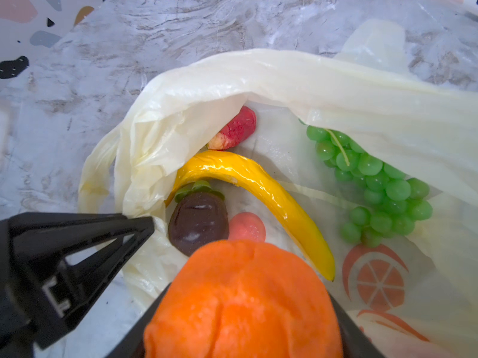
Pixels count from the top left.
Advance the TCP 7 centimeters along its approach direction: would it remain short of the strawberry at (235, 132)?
Yes

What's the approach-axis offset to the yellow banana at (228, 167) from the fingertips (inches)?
Approximately 5.0 inches.

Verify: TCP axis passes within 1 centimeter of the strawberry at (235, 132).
No

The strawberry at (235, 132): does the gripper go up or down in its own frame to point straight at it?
Shift up.

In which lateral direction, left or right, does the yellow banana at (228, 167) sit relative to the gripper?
Should be left.

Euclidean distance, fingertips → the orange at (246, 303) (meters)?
roughly 0.041 meters

